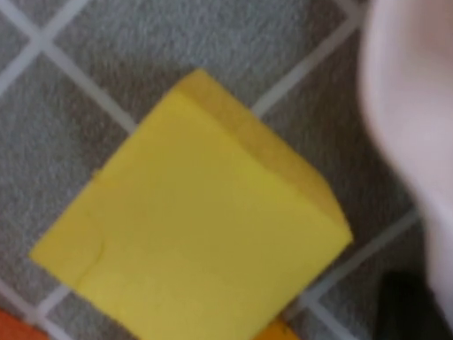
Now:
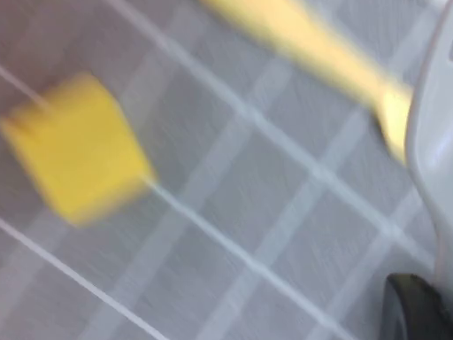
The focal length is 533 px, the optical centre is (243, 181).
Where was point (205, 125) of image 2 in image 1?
out of view
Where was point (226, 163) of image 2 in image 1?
out of view
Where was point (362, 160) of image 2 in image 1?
out of view
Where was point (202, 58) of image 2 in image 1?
out of view
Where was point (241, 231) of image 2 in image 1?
out of view
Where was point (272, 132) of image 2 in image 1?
out of view
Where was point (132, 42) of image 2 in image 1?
out of view
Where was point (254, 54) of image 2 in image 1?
out of view
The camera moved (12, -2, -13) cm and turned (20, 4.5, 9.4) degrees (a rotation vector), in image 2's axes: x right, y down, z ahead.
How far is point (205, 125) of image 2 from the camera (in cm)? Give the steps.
Same point in image 1: out of view, so can't triangulate
Depth ≈ 27.4 cm
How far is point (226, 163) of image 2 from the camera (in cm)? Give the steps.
Same point in image 1: out of view, so can't triangulate
Depth ≈ 27.5 cm
